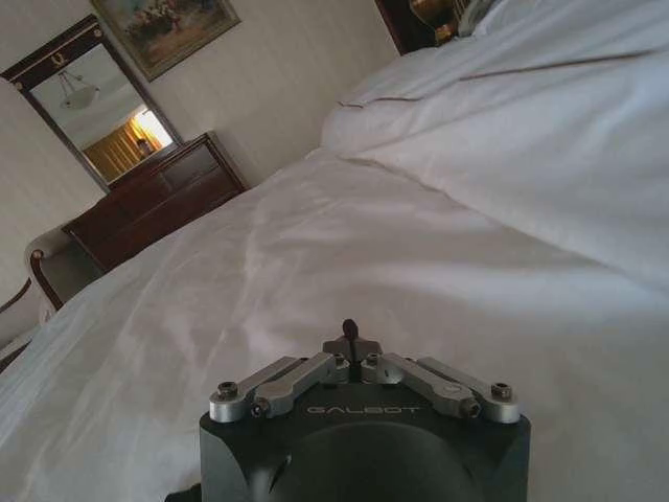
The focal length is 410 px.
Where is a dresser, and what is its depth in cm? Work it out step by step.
Position in the image: (168, 192)
Endpoints: (79, 244), (229, 157)
Apparent size = sqrt((229 - 79)^2 + (244 - 157)^2) = 173 px
Actual size: about 119.5 cm
Depth = focal length * actual size / apparent size = 410 * 119.5 / 173 = 283.2 cm
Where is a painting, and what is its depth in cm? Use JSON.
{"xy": [161, 31], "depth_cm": 289.9}
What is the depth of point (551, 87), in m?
0.321
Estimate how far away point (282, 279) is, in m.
0.491
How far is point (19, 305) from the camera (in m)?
3.160
